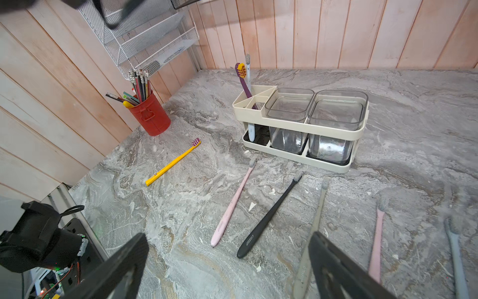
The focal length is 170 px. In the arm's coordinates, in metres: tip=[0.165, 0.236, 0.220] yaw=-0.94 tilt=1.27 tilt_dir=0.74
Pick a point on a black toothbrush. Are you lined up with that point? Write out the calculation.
Black toothbrush: at (271, 215)
Spot straight below the gripper: (276, 294)
Error right in the picture ≈ 0.011 m, ignoring height (the point only appears left of the landing spot because of the viewpoint)
Error up in the picture ≈ 0.103 m
Picture right, in the arm's axes = (cos(yaw), sin(yaw)) = (cos(-0.94), sin(-0.94)) = (0.590, -0.808)
Picture up, in the arm's axes = (-sin(yaw), cos(yaw)) = (0.808, 0.590)
Move = error right × picture right + error up × picture up = 0.011 × (0.590, -0.808) + 0.103 × (0.808, 0.590) = (0.090, 0.052) m
Target = tip + move = (0.165, 0.236) + (0.090, 0.052) = (0.255, 0.288) m
Distance to move = √(0.090² + 0.052²) = 0.104 m
Lined up (within 0.02 m)? 0.104 ≥ 0.02, so no
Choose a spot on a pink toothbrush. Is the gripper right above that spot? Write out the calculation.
Pink toothbrush: at (233, 204)
Spot straight below the gripper: (276, 294)
Error right in the picture ≈ -0.061 m
Error up in the picture ≈ 0.133 m
Picture right, in the arm's axes = (cos(yaw), sin(yaw)) = (cos(-0.94), sin(-0.94)) = (0.590, -0.808)
Picture up, in the arm's axes = (-sin(yaw), cos(yaw)) = (0.808, 0.590)
Move = error right × picture right + error up × picture up = -0.061 × (0.590, -0.808) + 0.133 × (0.808, 0.590) = (0.071, 0.128) m
Target = tip + move = (0.165, 0.236) + (0.071, 0.128) = (0.236, 0.364) m
Distance to move = √(0.071² + 0.128²) = 0.146 m
Lined up (within 0.02 m)? 0.146 ≥ 0.02, so no
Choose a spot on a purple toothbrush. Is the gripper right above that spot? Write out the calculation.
Purple toothbrush: at (244, 83)
Spot straight below the gripper: (276, 294)
Error right in the picture ≈ 0.010 m, ignoring height (the point only appears left of the landing spot because of the viewpoint)
Error up in the picture ≈ 0.296 m
Picture right, in the arm's axes = (cos(yaw), sin(yaw)) = (cos(-0.94), sin(-0.94)) = (0.590, -0.808)
Picture up, in the arm's axes = (-sin(yaw), cos(yaw)) = (0.808, 0.590)
Move = error right × picture right + error up × picture up = 0.010 × (0.590, -0.808) + 0.296 × (0.808, 0.590) = (0.245, 0.167) m
Target = tip + move = (0.165, 0.236) + (0.245, 0.167) = (0.410, 0.403) m
Distance to move = √(0.245² + 0.167²) = 0.297 m
Lined up (within 0.02 m)? 0.297 ≥ 0.02, so no
